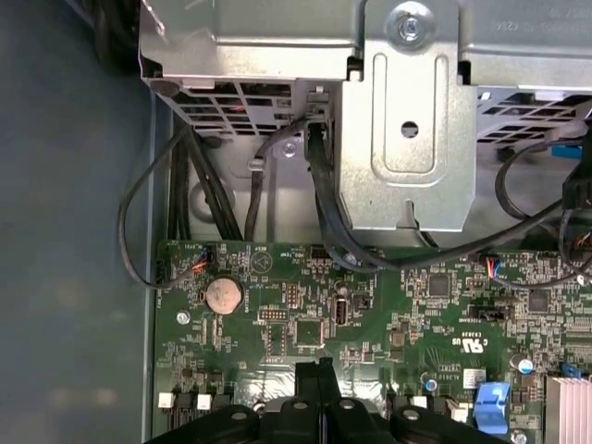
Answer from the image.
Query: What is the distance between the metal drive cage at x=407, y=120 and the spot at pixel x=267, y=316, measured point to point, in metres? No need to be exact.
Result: ~0.13 metres.
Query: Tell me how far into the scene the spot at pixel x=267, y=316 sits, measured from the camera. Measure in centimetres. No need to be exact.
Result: ~21 centimetres.
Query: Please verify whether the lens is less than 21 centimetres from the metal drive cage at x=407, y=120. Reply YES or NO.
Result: YES.
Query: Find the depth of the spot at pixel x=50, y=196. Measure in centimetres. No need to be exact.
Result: ~12 centimetres.
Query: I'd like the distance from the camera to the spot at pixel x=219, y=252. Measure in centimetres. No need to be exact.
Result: ~21 centimetres.
